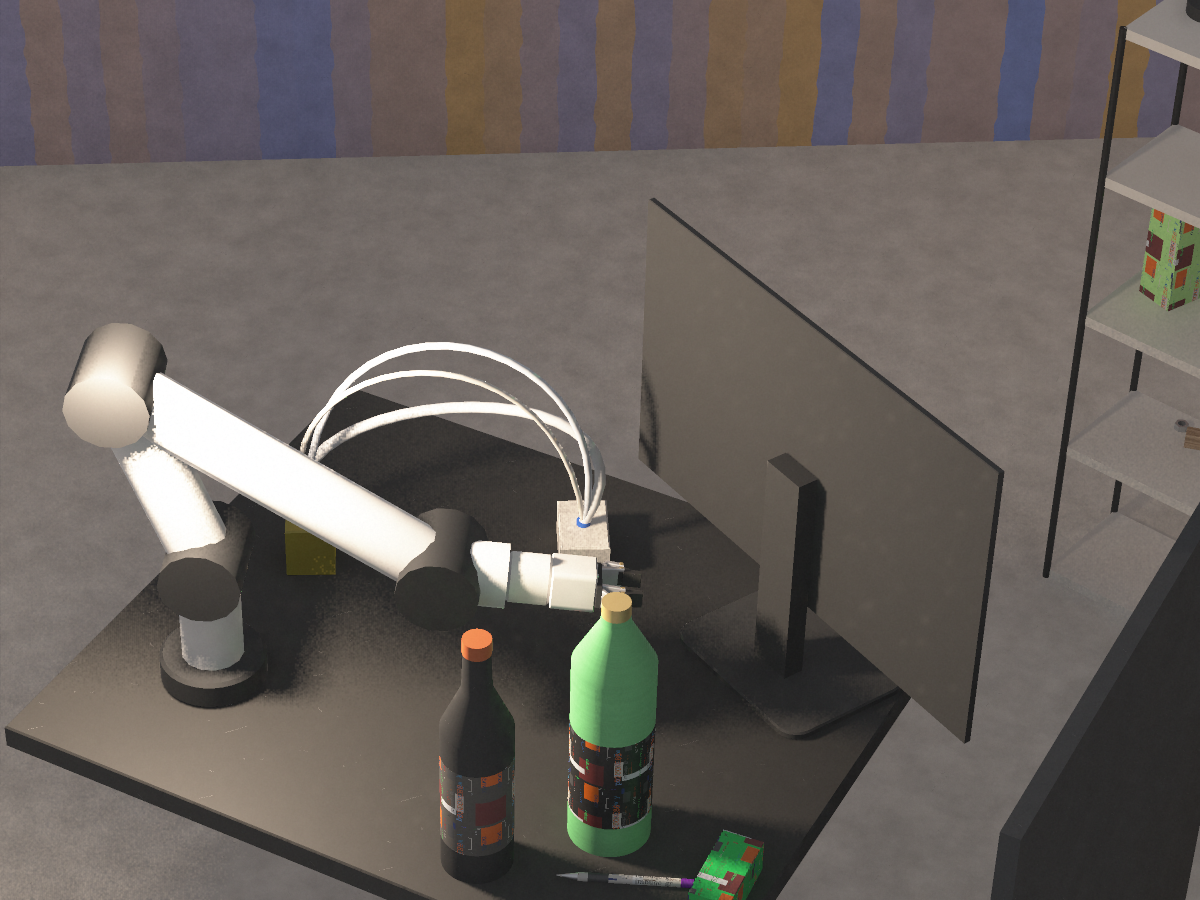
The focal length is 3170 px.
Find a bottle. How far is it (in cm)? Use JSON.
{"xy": [612, 734], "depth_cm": 319.2}
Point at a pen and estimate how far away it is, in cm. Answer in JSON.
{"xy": [629, 879], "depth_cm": 326.1}
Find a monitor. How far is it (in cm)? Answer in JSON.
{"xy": [813, 499], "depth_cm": 336.8}
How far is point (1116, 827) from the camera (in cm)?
319.3
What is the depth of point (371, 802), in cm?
335.3
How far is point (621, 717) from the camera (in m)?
3.178
